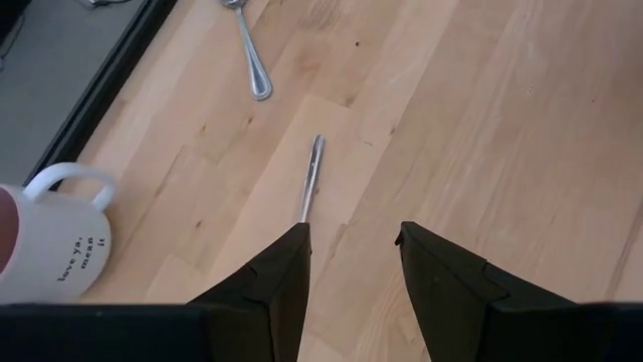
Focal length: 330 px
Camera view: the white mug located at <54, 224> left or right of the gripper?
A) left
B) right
A
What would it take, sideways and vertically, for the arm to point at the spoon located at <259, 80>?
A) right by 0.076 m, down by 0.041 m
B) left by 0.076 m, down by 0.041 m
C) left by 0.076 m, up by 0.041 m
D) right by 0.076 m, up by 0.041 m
C
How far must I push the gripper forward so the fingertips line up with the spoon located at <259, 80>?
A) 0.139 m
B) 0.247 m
B
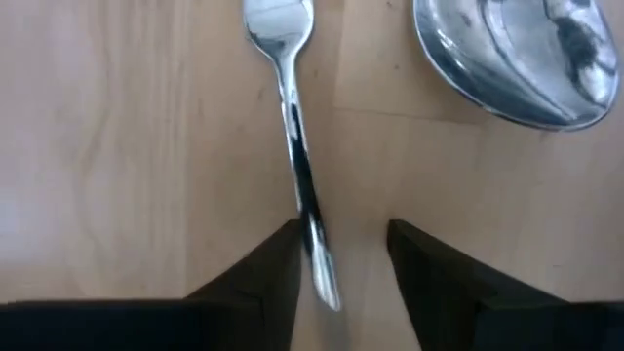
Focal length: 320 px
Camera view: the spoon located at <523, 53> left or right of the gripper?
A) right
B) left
A
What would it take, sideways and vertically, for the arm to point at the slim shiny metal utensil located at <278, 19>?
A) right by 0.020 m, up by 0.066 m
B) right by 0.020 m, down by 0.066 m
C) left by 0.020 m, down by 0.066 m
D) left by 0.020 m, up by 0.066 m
D
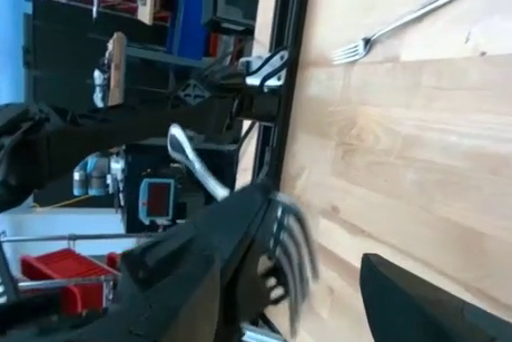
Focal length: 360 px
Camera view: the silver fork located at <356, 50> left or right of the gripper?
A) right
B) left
A
